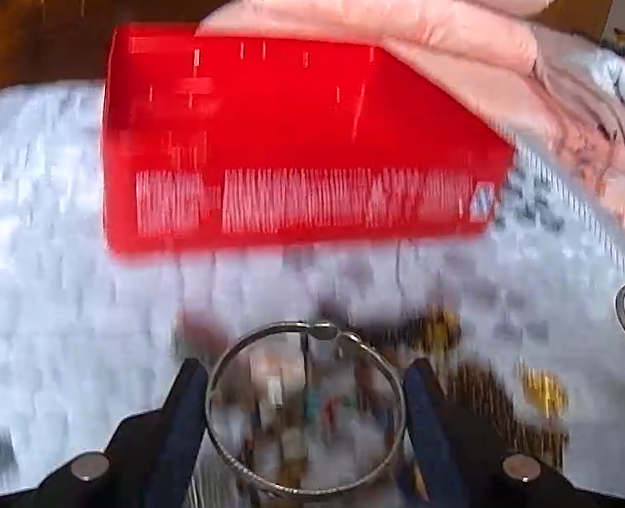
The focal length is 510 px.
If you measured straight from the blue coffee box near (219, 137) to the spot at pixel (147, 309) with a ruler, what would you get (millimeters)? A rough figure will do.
no blue coffee box visible
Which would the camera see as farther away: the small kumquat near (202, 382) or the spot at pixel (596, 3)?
no small kumquat in this image
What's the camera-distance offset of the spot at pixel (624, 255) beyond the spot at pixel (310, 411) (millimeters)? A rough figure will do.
151 millimeters
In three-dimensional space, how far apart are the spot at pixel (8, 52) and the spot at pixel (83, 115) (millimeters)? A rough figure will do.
1778 millimeters
